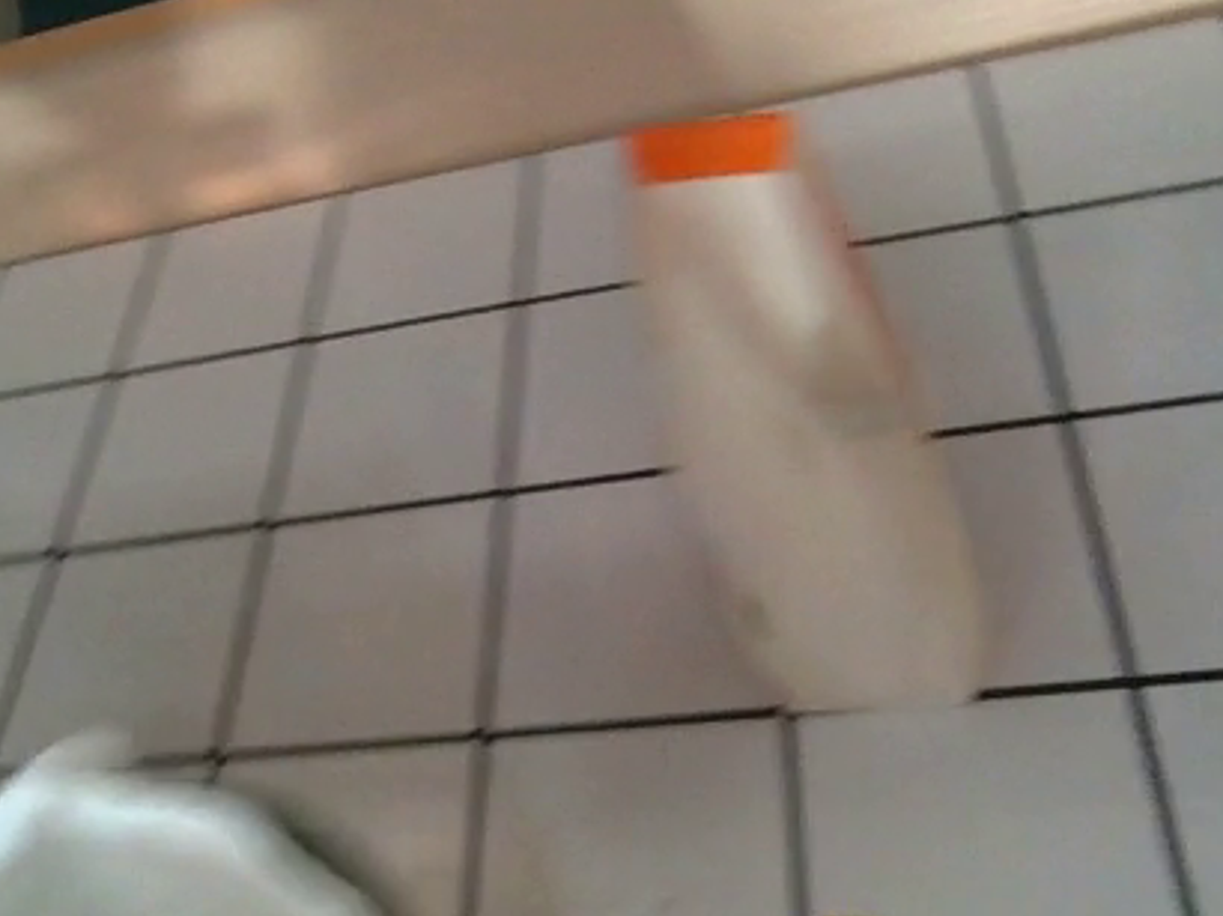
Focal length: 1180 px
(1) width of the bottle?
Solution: Approximately 3 inches.
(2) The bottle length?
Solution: Approximately 7 inches.
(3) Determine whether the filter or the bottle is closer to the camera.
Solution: The filter.
